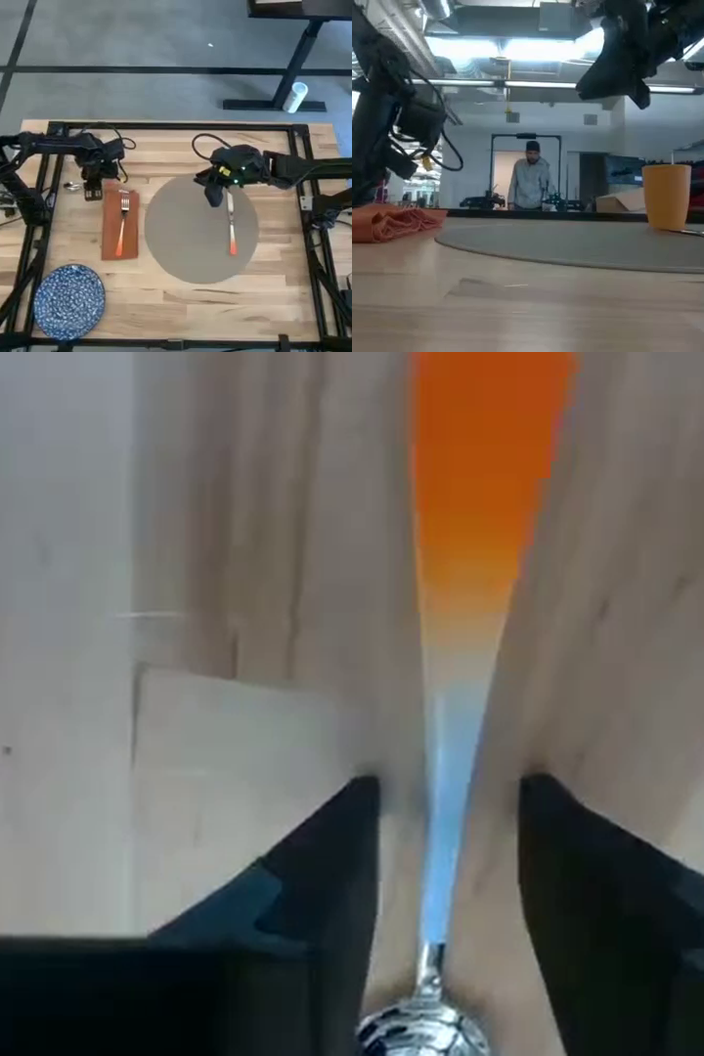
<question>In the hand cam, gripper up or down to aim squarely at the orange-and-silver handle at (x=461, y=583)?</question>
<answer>up</answer>
